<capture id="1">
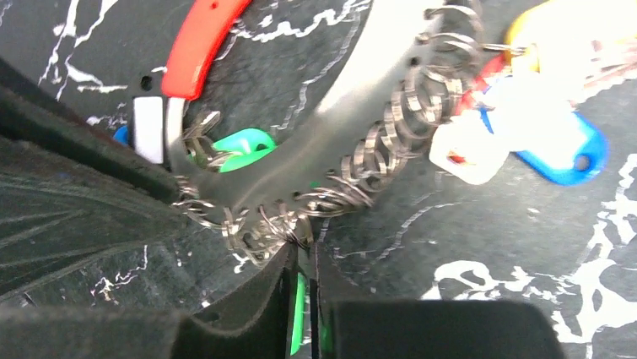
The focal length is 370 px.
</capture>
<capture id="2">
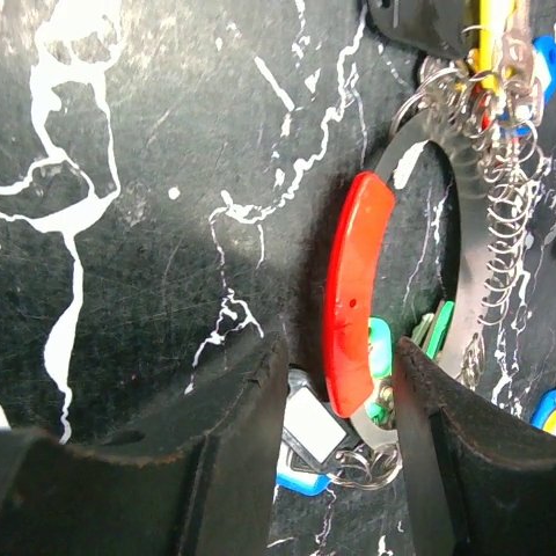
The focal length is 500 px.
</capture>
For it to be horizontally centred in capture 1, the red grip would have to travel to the right.
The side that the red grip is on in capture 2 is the right.
